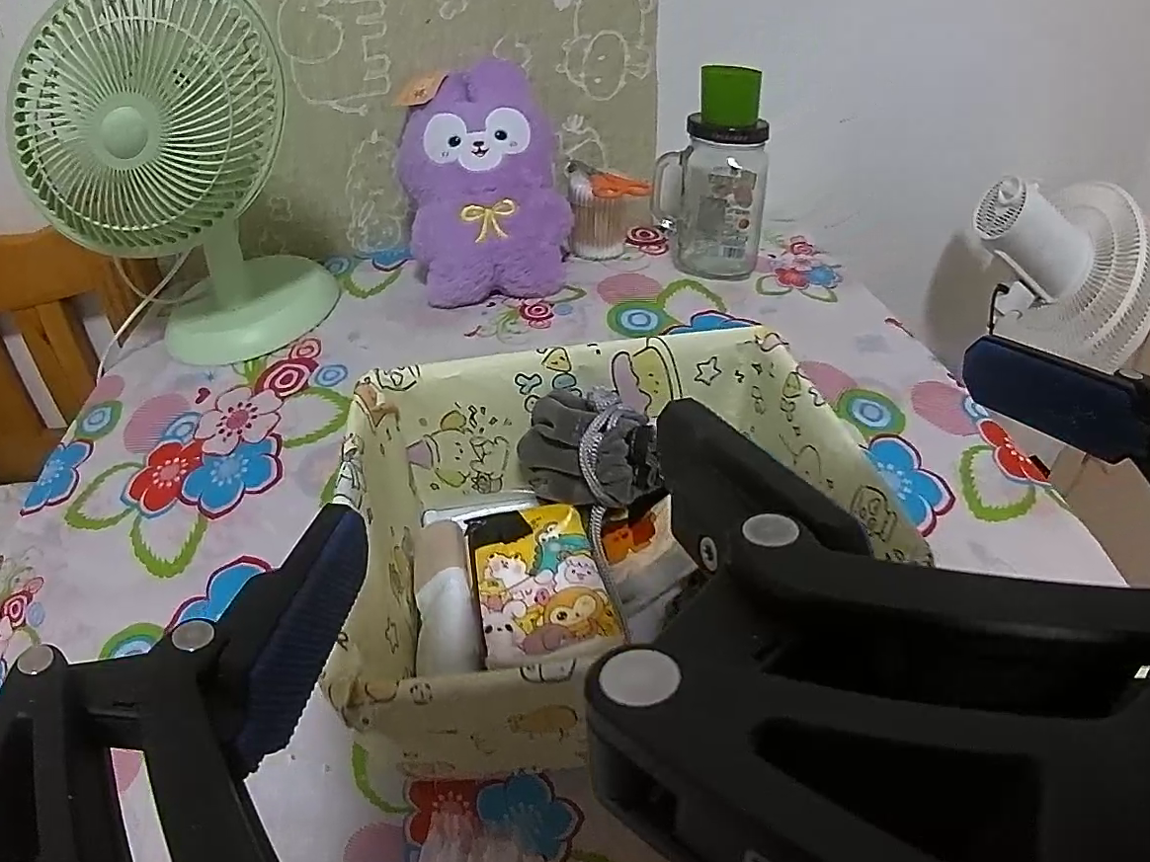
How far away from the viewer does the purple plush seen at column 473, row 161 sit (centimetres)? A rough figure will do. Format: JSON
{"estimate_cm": 48}
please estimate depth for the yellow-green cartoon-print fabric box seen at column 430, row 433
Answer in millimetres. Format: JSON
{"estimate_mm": 275}
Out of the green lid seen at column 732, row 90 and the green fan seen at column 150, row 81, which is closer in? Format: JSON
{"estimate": "green fan"}
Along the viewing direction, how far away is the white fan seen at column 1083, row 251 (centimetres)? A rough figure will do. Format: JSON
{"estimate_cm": 54}
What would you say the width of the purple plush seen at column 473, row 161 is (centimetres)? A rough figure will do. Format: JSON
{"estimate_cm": 12}
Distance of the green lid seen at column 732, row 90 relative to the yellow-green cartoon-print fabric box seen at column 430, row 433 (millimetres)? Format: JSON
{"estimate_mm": 365}
